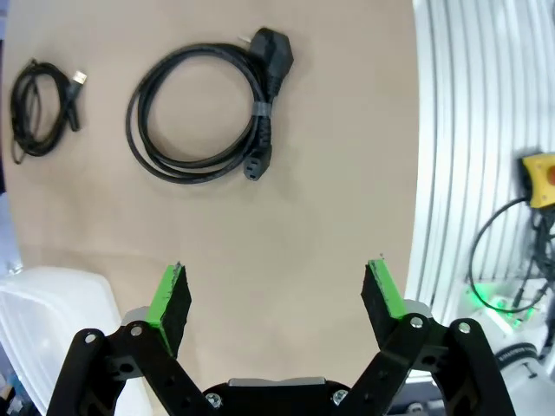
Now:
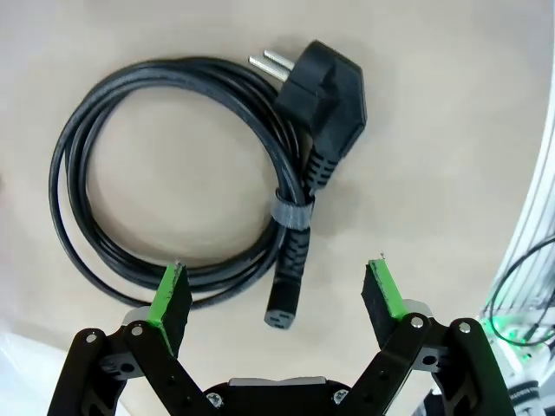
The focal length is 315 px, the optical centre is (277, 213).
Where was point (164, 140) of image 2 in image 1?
[197, 85]
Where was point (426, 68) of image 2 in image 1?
[327, 38]
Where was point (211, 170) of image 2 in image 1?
[220, 99]
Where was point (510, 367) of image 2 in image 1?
[500, 330]
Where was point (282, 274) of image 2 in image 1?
[256, 147]
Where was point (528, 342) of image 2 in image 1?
[517, 308]
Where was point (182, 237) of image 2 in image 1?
[201, 142]
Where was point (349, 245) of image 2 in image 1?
[299, 141]
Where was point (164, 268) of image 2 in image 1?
[187, 164]
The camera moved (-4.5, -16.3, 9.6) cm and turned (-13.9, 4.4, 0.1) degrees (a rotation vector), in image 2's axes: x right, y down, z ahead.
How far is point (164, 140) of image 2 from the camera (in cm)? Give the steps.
In image 1: (197, 85)
Lens distortion: too large to triangulate
Depth by eye ≈ 16.1 cm
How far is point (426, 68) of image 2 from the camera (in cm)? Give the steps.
In image 1: (327, 38)
Lens distortion: too large to triangulate
Depth by eye ≈ 13.5 cm
